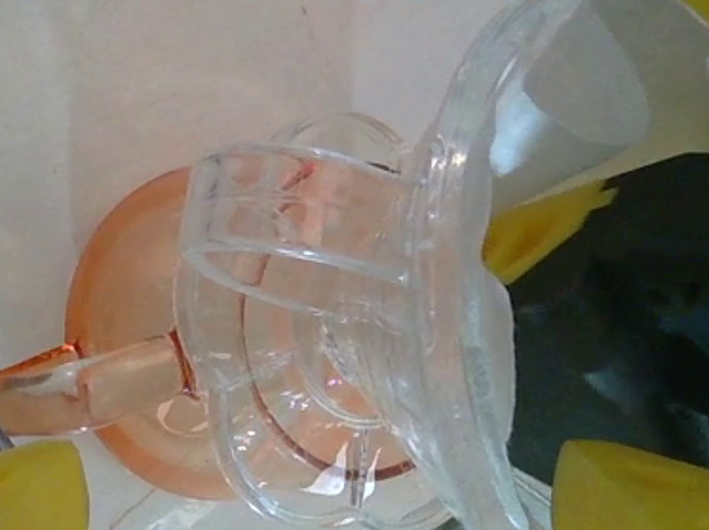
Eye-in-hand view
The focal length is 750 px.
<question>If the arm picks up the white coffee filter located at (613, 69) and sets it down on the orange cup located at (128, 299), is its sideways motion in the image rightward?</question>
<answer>No</answer>
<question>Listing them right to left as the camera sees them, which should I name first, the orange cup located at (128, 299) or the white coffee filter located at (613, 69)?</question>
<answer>The white coffee filter</answer>
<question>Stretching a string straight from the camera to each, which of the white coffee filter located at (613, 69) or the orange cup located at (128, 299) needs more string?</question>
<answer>The orange cup</answer>
